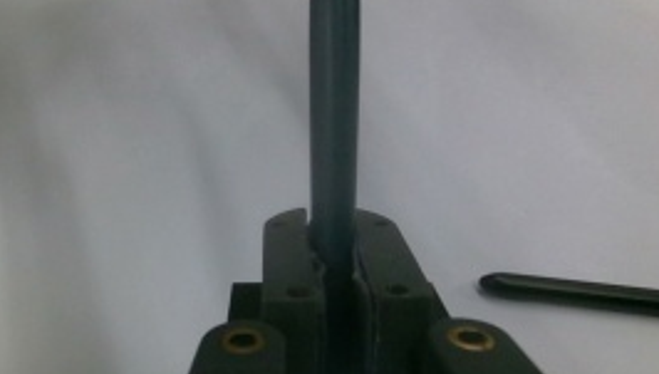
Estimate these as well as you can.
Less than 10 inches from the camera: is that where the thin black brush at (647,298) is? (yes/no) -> yes
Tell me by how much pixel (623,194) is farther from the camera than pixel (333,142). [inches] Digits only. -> 4.8
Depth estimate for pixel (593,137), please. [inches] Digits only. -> 8.4
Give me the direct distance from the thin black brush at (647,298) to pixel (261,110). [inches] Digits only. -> 6.0
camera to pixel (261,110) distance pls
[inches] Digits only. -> 8.9
